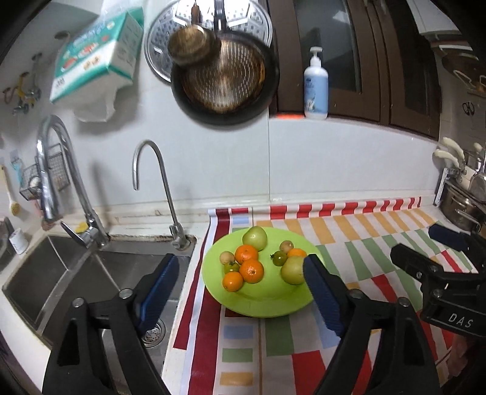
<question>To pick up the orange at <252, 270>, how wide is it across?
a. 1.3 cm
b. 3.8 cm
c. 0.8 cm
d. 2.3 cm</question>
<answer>b.</answer>
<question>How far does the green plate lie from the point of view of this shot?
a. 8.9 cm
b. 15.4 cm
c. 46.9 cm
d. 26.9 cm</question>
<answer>d.</answer>
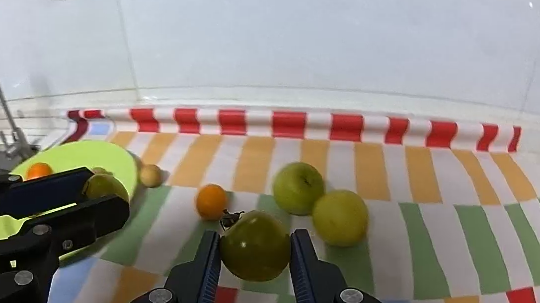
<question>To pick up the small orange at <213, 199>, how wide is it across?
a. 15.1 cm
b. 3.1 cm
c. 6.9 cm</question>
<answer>b.</answer>
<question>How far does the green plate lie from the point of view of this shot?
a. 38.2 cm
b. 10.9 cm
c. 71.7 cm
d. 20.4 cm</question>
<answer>a.</answer>
